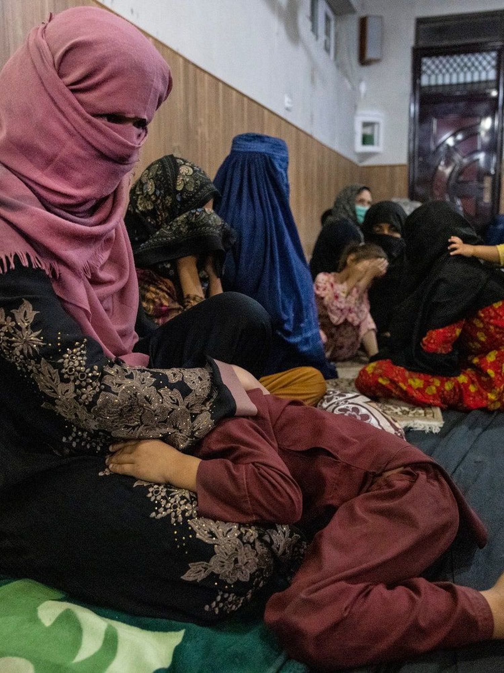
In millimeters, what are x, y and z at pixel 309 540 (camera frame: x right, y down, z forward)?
(104, 366, 1099)

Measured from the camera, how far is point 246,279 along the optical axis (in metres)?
1.94

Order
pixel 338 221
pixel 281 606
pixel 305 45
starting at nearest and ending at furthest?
pixel 281 606 < pixel 338 221 < pixel 305 45

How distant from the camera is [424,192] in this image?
20.5 feet

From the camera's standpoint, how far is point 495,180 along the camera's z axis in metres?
6.06

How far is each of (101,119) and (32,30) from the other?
19 centimetres

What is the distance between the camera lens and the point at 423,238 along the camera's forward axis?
2.20m

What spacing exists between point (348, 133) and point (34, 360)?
5.50m

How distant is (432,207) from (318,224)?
261cm

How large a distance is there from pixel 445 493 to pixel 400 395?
3.52 feet

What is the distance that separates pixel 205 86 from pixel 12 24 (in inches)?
48.8

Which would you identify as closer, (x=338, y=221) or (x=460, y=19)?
(x=338, y=221)

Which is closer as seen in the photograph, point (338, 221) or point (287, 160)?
point (287, 160)

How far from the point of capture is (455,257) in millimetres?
2064

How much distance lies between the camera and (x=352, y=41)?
5.88 meters

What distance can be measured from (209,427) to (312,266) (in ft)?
7.73

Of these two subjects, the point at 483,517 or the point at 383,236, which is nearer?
the point at 483,517

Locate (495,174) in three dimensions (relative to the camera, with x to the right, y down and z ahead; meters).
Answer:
(2.41, -1.61, 6.05)

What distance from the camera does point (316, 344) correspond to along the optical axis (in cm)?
204

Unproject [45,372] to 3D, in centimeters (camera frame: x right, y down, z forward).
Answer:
(-31, 5, 91)

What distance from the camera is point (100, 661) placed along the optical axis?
2.70 feet

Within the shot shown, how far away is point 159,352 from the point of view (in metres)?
1.26

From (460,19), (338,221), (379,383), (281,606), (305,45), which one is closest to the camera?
(281,606)
